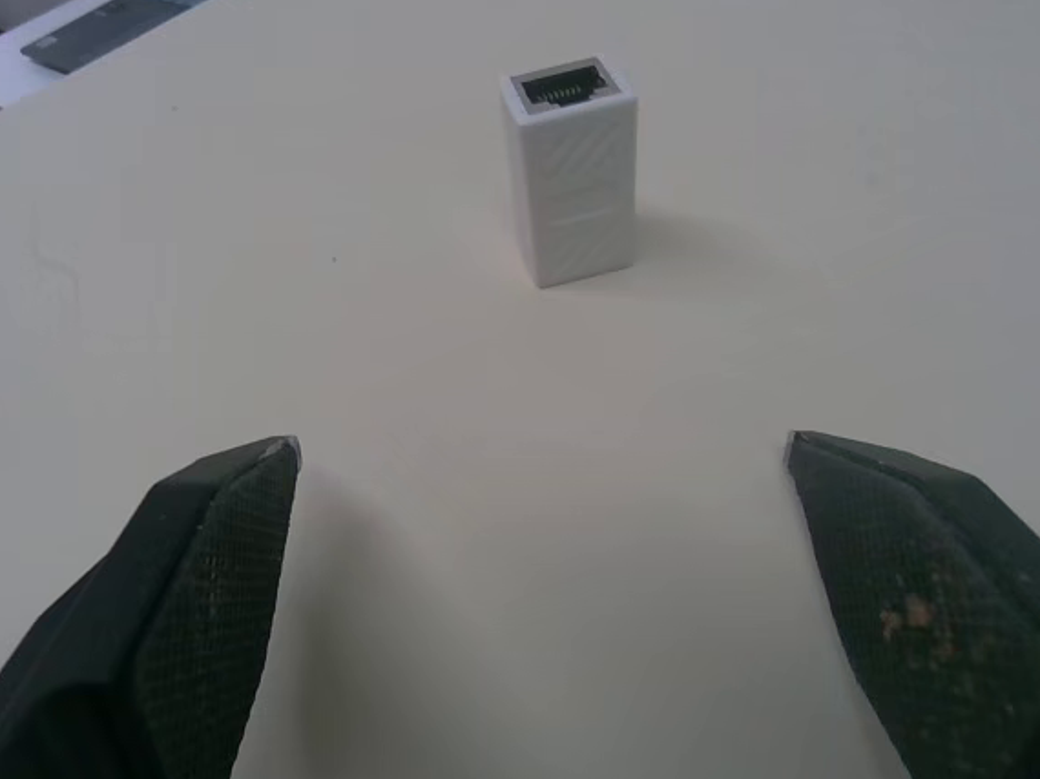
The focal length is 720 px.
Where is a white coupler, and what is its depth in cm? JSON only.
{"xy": [568, 170], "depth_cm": 13.0}
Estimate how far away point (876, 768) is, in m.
0.087
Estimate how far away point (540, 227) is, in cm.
13.7
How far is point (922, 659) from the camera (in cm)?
6.9
